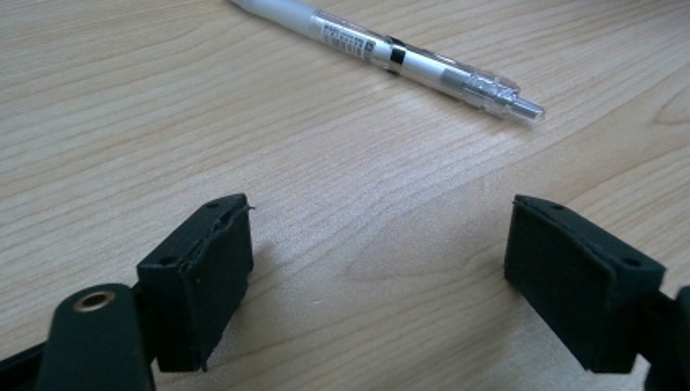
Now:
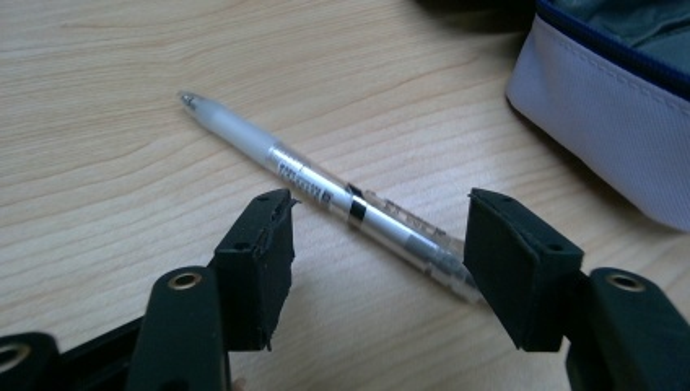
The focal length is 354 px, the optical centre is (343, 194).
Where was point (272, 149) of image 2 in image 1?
[313, 16]
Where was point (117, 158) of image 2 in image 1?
[171, 40]
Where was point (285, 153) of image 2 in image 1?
[326, 18]
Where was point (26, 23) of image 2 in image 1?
out of view
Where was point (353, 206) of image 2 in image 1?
[394, 53]
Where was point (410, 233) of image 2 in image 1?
[445, 67]
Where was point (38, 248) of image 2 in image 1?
[117, 108]
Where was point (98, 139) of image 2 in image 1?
[150, 27]
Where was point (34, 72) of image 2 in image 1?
out of view
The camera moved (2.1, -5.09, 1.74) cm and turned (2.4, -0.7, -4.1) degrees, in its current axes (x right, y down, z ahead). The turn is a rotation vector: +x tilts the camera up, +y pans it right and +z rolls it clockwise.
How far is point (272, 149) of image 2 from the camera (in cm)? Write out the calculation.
In image 1: (313, 16)
Lens distortion: small
Corrected for the turn = (313, 16) rotated by (-2.4, 0.7, 4.1) degrees = (330, 33)
Shift in y = 33 - 149 = -116 px
Pixels from centre = 33 - 194 = -161 px
Depth = (focal length × move down - pixels from centre × move ahead) / shift = (354 × (-5.09) - (-161) × 1.74) / (-116) = (-1801.86 - (-280.14)) / (-116) = -1521.72 / (-116) = 13.1 cm
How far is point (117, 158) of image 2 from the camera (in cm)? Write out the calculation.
In image 1: (171, 40)
Lens distortion: small
Corrected for the turn = (171, 40) rotated by (-2.4, 0.7, 4.1) degrees = (190, 47)
Shift in y = 47 - 158 = -111 px
Pixels from centre = 47 - 194 = -147 px
Depth = (focal length × move down - pixels from centre × move ahead) / shift = (354 × (-5.09) - (-147) × 1.74) / (-111) = (-1801.86 - (-255.78)) / (-111) = -1546.08 / (-111) = 13.9 cm
